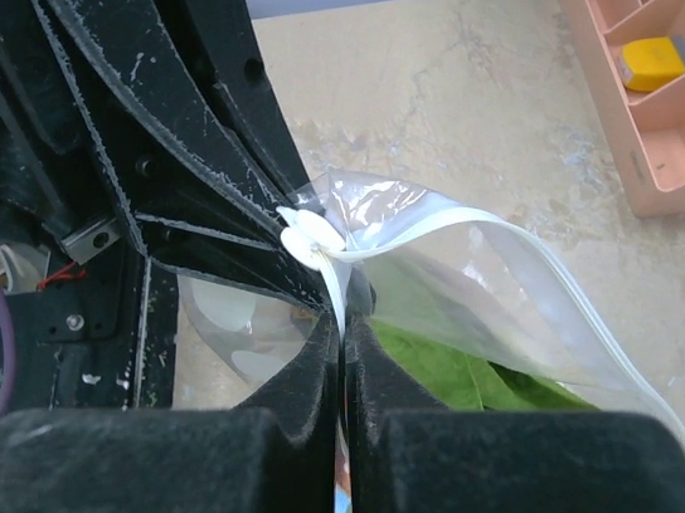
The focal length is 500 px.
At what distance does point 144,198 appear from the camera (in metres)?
0.154

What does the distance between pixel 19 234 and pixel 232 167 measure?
0.302 metres

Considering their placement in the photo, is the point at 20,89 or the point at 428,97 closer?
the point at 20,89

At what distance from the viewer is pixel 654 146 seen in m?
0.425

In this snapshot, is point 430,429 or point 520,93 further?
point 520,93

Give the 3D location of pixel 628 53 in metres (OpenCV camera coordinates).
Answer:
(0.239, -0.170, 0.411)

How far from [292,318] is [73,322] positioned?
306mm

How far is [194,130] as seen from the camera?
12.6cm

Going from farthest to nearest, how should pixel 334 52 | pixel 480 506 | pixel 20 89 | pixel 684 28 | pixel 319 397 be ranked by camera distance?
pixel 334 52, pixel 684 28, pixel 20 89, pixel 319 397, pixel 480 506

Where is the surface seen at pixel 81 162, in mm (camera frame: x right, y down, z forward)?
(-79, -28, 150)

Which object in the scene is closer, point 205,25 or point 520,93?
point 205,25

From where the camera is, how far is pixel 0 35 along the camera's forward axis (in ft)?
0.352

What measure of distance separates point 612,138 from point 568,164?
0.138 feet

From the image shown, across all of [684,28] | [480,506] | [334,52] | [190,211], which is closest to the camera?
[480,506]

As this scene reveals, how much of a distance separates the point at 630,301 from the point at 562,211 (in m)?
0.089

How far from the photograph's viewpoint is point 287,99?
0.496 meters

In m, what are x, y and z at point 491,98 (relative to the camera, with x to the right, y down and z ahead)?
(0.141, -0.149, 0.468)

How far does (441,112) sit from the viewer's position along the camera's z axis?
1.536ft

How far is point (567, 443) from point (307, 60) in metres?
0.528

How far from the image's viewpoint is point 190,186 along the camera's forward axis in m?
0.154

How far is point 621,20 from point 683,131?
0.115 metres

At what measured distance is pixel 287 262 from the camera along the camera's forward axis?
0.152 m

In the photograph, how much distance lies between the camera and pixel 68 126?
0.424 feet
